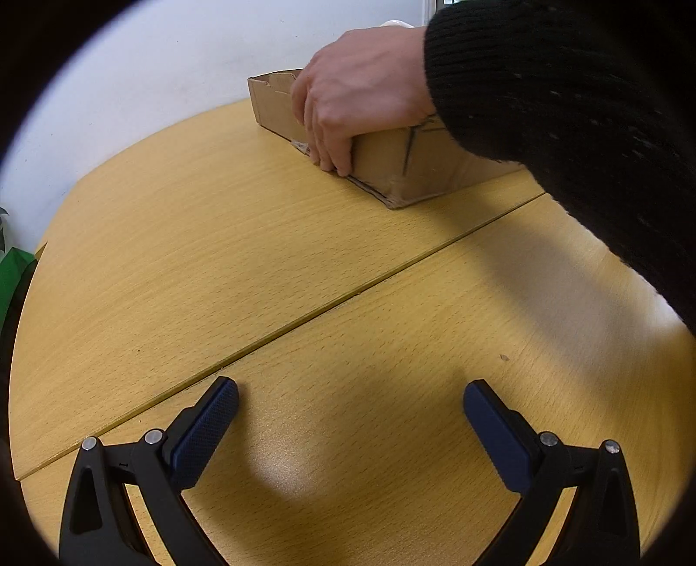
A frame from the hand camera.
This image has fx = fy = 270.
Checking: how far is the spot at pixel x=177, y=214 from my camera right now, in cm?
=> roughly 19.7 cm
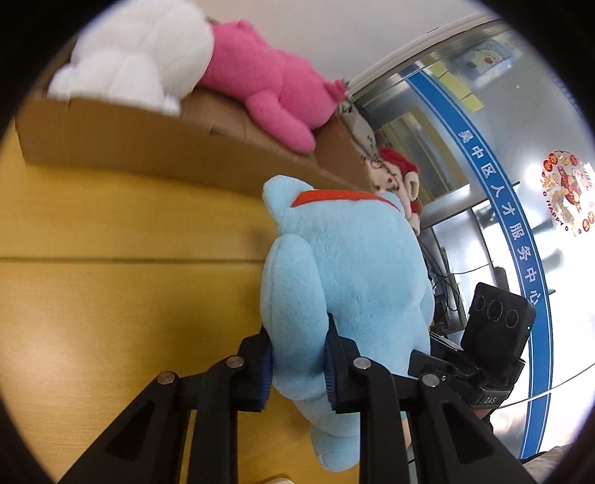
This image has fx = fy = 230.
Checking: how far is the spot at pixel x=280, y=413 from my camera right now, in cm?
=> roughly 18.1 cm
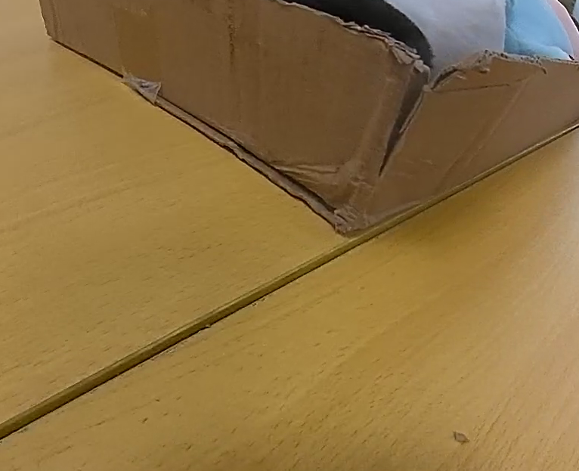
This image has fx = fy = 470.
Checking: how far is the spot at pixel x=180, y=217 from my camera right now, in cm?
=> roughly 17.6 cm
